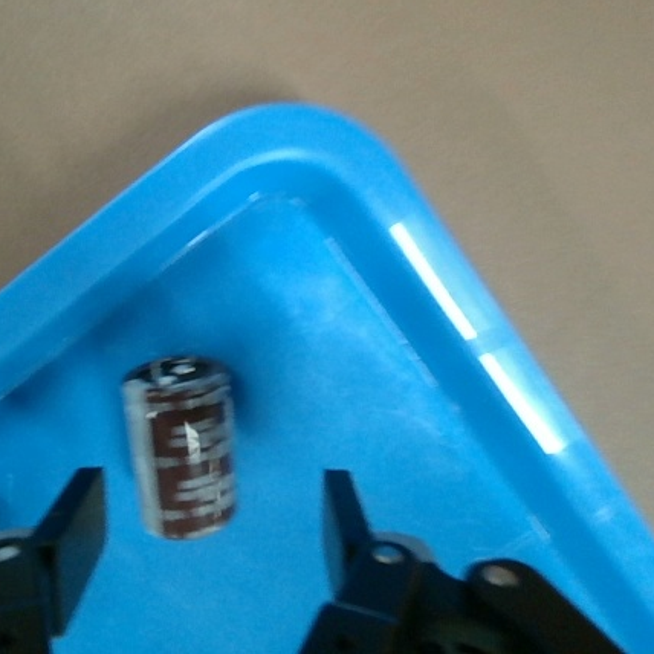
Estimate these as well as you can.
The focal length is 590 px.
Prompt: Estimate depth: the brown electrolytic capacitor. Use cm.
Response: about 17.1 centimetres

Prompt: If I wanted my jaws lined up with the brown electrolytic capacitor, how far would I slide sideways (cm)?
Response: 0.9 centimetres left

